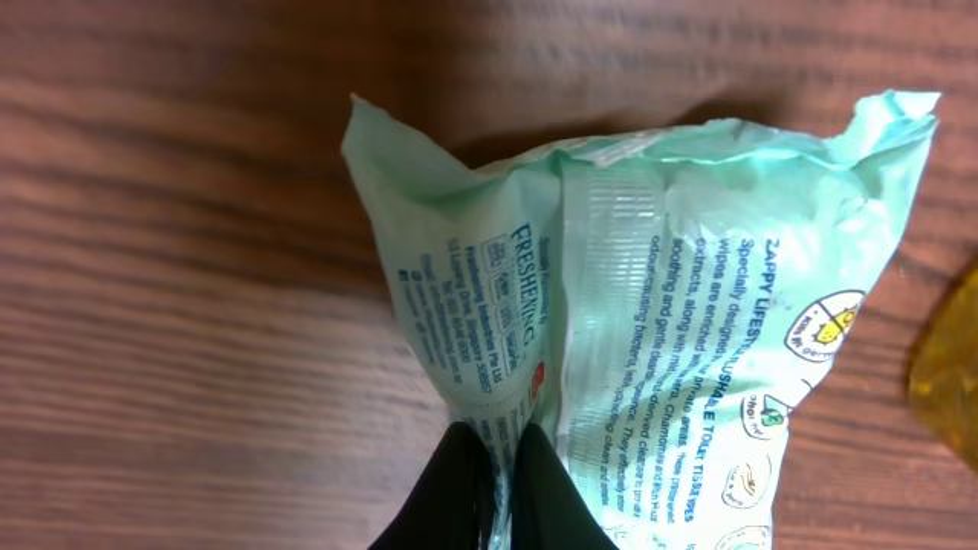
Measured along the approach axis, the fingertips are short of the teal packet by 0.3 inches.
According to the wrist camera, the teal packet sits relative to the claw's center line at 1.3 inches up.
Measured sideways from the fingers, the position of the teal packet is 1.0 inches right.
